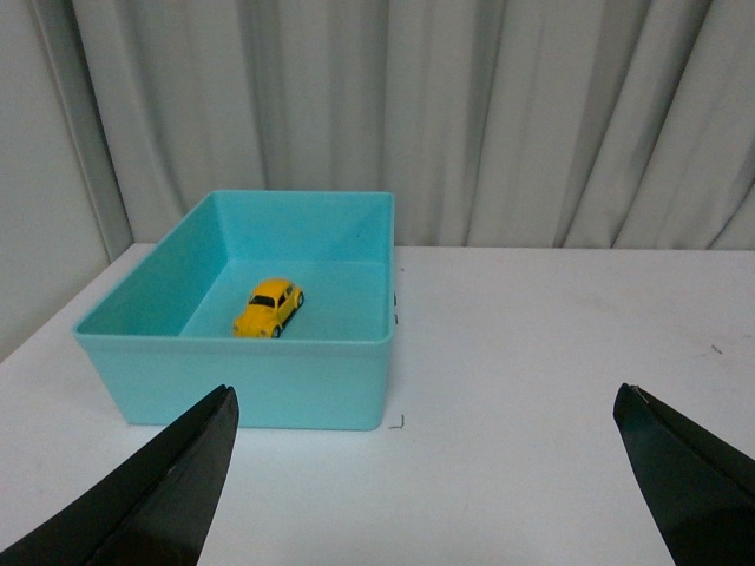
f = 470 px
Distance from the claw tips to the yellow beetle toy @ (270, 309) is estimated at 40.7 cm.
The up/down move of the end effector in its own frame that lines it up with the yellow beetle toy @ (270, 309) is 19.4 cm down.
